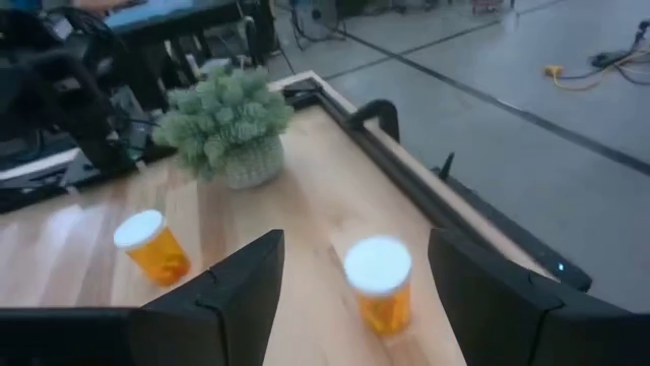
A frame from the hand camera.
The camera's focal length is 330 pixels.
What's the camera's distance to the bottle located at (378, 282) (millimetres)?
209 mm
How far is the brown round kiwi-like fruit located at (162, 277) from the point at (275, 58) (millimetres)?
I can't answer that: there isn't a brown round kiwi-like fruit in the photo.
